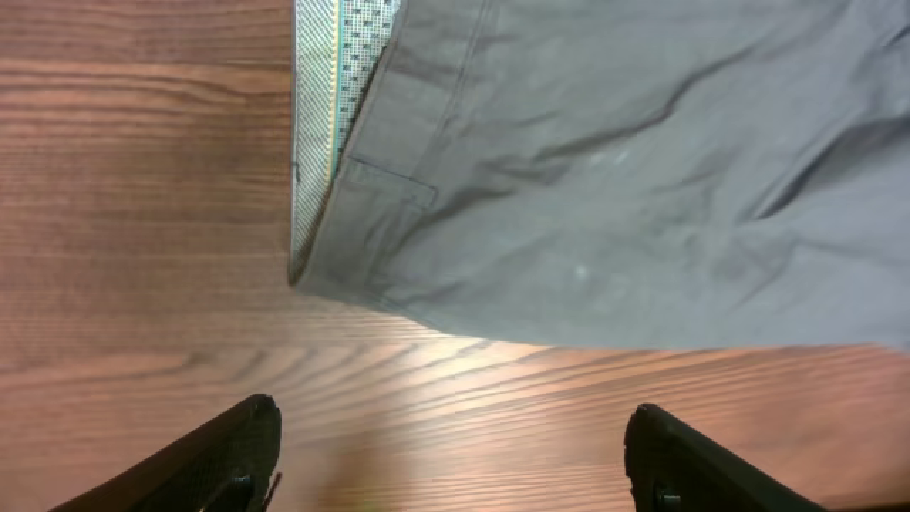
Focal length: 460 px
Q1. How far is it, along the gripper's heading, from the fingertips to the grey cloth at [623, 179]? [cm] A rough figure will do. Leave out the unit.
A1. 19

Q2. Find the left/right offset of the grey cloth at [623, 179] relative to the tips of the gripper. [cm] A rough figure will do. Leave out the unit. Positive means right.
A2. +10

